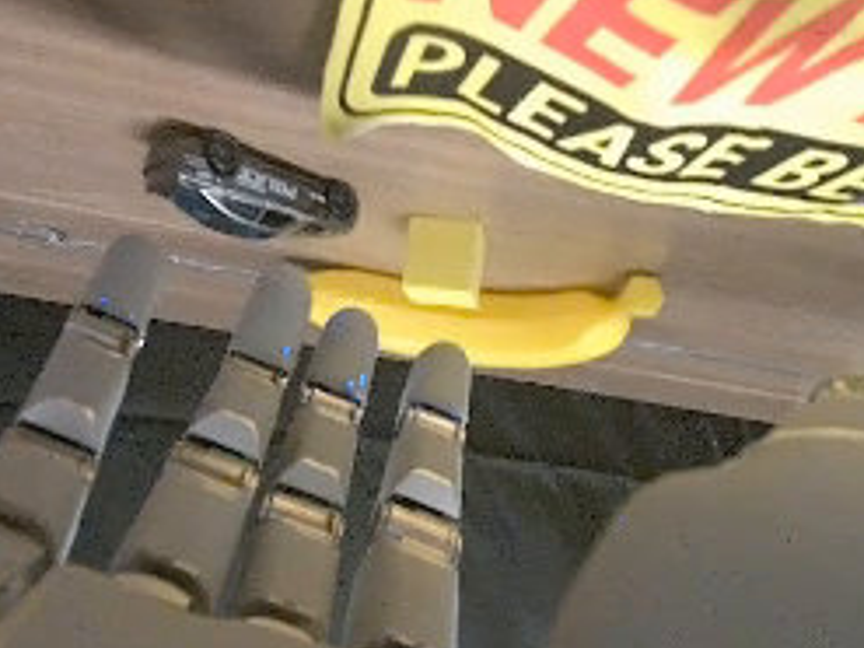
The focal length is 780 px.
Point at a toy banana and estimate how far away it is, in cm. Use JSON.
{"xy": [564, 316], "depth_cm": 35.8}
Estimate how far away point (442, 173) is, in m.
0.25
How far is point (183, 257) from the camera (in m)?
0.42
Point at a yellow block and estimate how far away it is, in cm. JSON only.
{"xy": [438, 260], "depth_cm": 29.1}
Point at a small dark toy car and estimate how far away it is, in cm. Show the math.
Position in the image: (250, 173)
Opposite edges: (148, 151), (341, 233)
Size in pixels = √((341 - 148)² + (233 - 151)²) = 210 px
True size ≈ 6.8 cm
Distance from the camera = focal length · true size / size in pixels = 780 · 6.8 / 210 = 25.3 cm
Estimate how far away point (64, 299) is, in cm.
64.8
